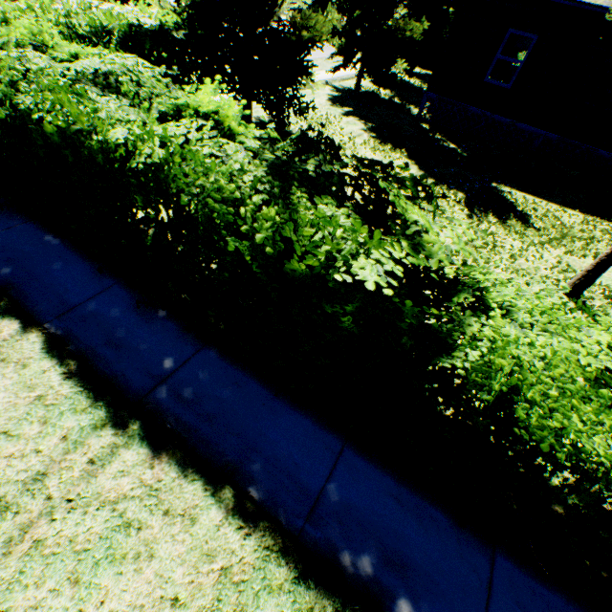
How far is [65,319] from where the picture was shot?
4074 millimetres

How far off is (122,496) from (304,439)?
6.12ft

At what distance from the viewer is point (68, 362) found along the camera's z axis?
12.1 ft

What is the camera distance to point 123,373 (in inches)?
147

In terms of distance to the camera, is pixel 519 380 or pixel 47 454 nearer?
pixel 519 380

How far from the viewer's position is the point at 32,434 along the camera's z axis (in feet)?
10.3

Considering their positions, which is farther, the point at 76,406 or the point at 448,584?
the point at 76,406

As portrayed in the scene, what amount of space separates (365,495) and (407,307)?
2206 millimetres

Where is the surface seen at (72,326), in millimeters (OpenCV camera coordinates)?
(-3074, 270, 4023)

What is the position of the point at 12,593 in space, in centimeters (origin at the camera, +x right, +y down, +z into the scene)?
(-230, 225, 240)

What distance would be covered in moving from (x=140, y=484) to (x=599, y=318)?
454cm

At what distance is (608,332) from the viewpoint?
265 cm

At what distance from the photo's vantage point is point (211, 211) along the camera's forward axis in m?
2.74

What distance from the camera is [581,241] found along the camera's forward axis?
27.9 feet

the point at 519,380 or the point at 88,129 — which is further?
the point at 88,129

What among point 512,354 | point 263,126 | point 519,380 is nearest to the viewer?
point 512,354

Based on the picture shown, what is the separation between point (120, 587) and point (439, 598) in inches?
110

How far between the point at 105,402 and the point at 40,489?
893mm

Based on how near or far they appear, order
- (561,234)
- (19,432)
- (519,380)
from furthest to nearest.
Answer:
(561,234)
(19,432)
(519,380)

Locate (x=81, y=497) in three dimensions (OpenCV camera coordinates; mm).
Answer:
(-2095, 1792, 2859)

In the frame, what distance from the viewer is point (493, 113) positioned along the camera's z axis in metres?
12.6

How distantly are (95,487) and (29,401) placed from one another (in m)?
1.28

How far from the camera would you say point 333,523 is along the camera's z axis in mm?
3064
